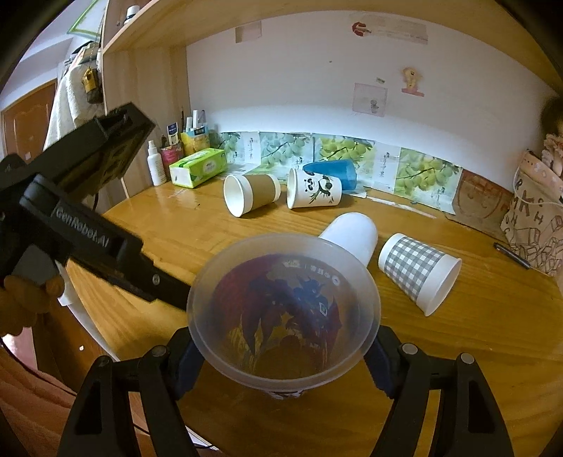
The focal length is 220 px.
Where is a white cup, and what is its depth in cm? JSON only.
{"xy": [352, 234], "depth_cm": 23.0}
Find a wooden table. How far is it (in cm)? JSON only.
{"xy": [169, 225], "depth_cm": 35.6}
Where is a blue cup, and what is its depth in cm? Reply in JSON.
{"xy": [333, 172], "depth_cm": 38.8}
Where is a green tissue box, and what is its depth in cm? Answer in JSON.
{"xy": [199, 166], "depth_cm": 46.7}
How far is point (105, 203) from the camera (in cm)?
48.9
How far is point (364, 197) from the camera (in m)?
0.415
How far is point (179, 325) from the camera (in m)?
0.202
